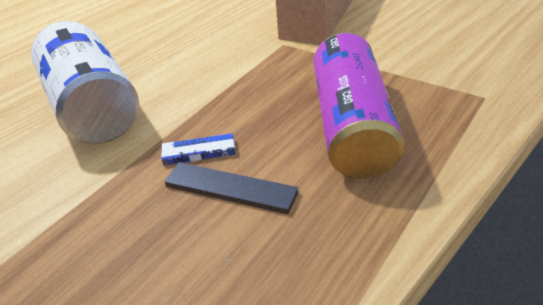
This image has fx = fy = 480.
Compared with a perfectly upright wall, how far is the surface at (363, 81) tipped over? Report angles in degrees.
80
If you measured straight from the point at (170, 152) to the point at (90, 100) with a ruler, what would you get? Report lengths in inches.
3
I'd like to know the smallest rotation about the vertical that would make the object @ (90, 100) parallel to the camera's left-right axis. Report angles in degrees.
60
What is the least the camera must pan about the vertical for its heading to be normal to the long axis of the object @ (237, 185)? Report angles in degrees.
21
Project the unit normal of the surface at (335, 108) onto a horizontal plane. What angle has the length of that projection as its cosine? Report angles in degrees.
46
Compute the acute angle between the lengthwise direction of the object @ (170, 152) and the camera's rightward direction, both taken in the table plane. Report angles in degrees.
8
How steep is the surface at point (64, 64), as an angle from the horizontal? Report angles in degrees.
20
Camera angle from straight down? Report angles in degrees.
49
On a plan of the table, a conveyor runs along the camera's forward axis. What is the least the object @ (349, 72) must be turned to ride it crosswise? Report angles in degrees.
89
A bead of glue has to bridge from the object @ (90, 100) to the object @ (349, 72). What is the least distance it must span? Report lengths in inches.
6
